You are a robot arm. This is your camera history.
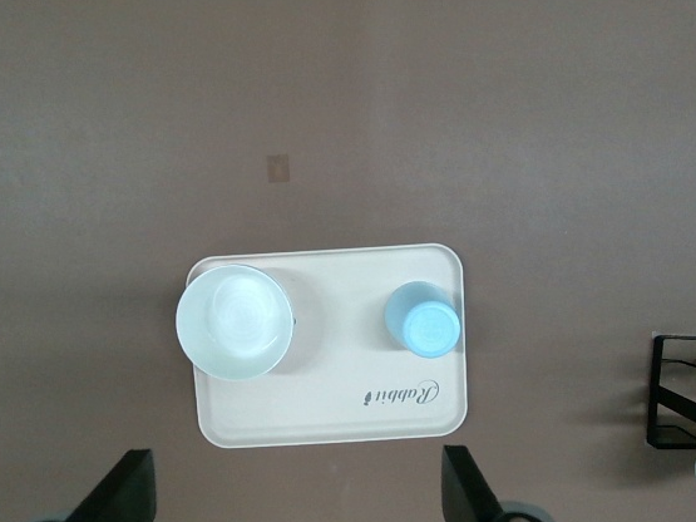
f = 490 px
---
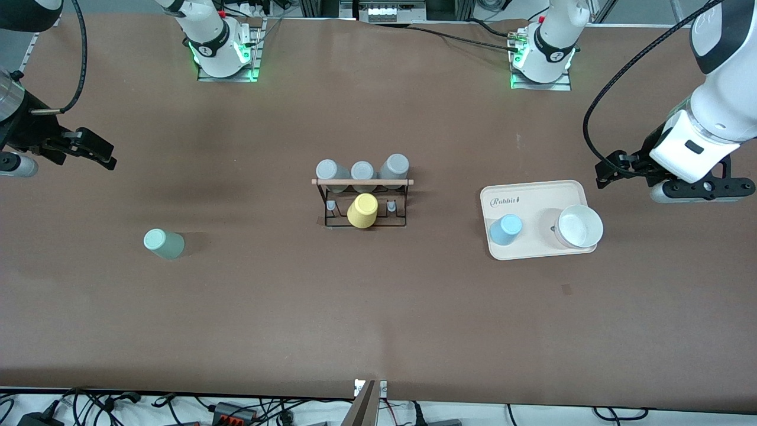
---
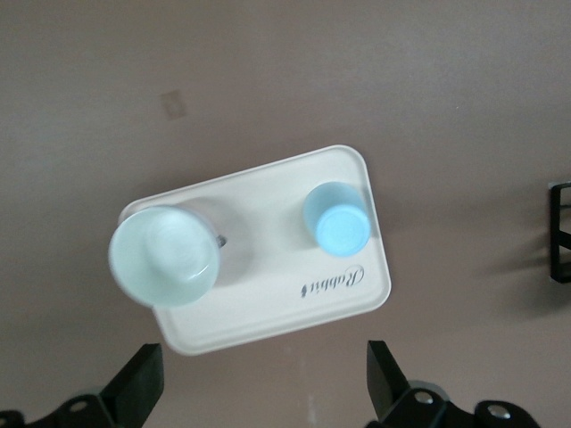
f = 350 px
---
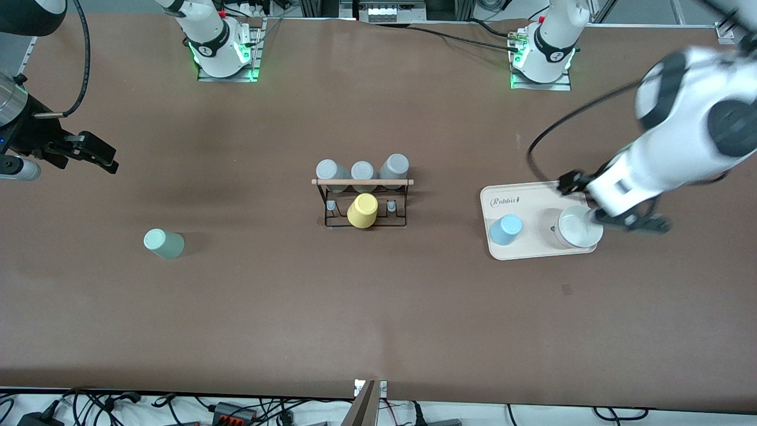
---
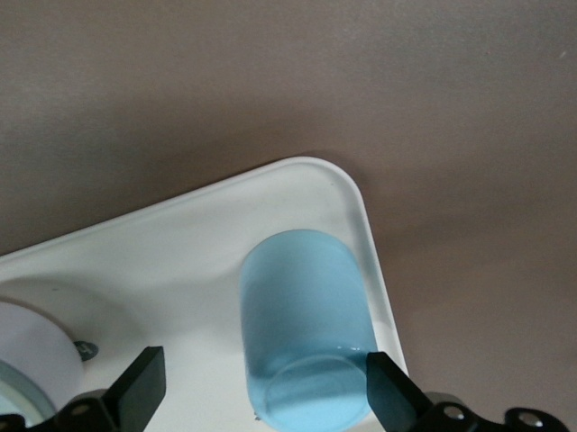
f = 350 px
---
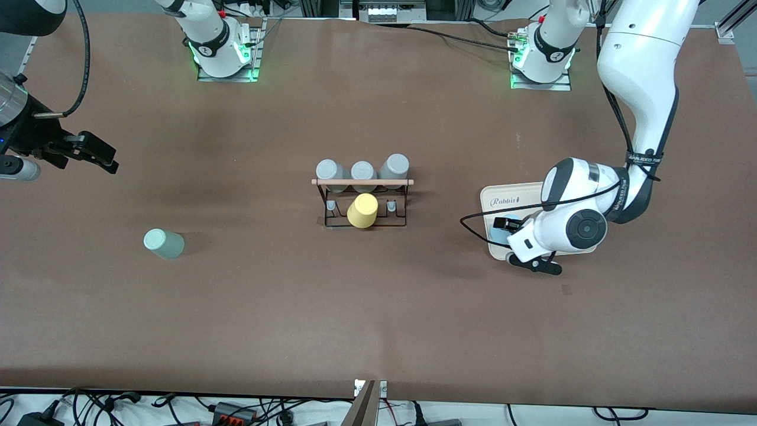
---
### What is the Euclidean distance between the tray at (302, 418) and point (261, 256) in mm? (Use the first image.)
191 millimeters

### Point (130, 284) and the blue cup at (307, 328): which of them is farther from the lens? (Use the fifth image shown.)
Point (130, 284)

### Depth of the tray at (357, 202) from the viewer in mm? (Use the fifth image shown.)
198 millimeters

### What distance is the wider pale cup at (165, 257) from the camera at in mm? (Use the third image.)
421 millimeters

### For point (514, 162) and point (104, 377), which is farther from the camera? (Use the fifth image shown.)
Point (104, 377)

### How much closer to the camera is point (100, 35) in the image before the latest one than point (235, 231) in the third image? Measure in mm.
270 millimeters

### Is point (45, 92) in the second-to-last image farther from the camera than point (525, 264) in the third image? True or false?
False

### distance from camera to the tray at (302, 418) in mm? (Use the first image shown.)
552 millimeters

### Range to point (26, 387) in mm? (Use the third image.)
486 millimeters

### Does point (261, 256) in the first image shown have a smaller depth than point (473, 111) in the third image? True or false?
False

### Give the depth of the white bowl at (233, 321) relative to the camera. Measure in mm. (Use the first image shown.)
526 millimeters

